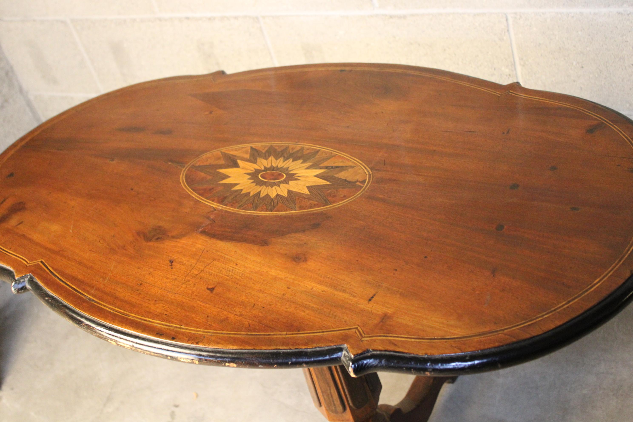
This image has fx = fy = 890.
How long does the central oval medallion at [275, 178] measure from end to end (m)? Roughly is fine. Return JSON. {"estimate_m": 0.3}
